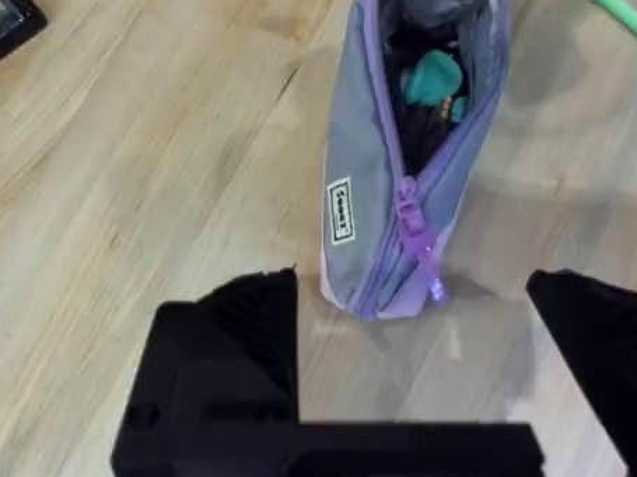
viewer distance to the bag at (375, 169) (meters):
0.29
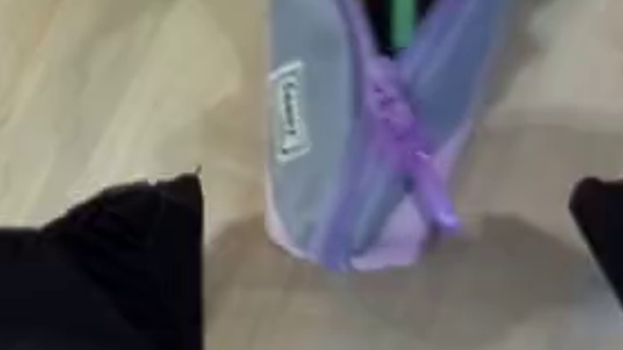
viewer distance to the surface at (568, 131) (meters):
0.39
